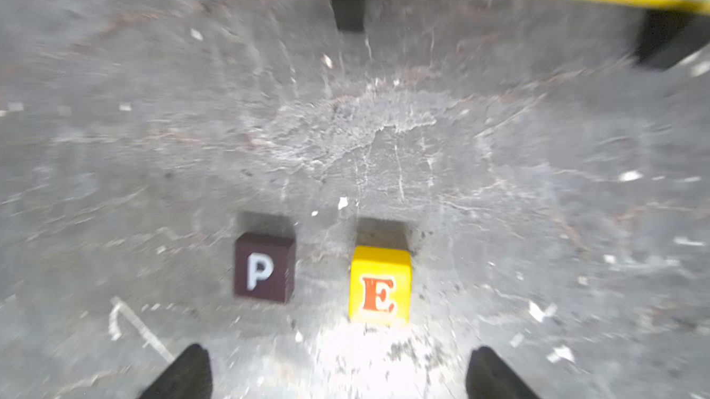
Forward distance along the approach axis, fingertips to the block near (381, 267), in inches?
About 2.7 inches.

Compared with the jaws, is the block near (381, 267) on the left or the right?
For the block near (381, 267), it's right.

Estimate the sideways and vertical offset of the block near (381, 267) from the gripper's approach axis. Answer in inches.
Go 0.7 inches to the right and 1.3 inches down.

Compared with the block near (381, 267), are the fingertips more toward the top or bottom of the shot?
The fingertips are nearer the bottom of the shot than the block near (381, 267).

